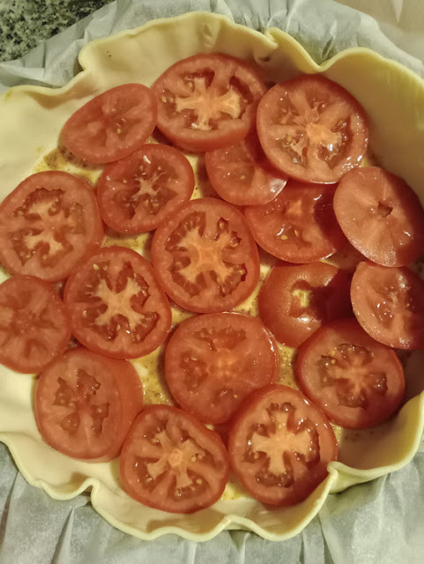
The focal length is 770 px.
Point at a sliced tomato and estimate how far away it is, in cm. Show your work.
Position in the image: (280, 445)
Opposite edges: (274, 384), (287, 504)
Size in the image = sqrt((287 - 274)^2 + (504 - 384)^2) = 121 px
Actual size ≈ 6.7 cm
Distance = focal length * actual size / size in the image = 770 * 6.7 / 121 = 42.6 cm
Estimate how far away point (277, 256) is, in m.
0.442
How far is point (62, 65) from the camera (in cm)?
43.9
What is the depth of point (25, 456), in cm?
42.9
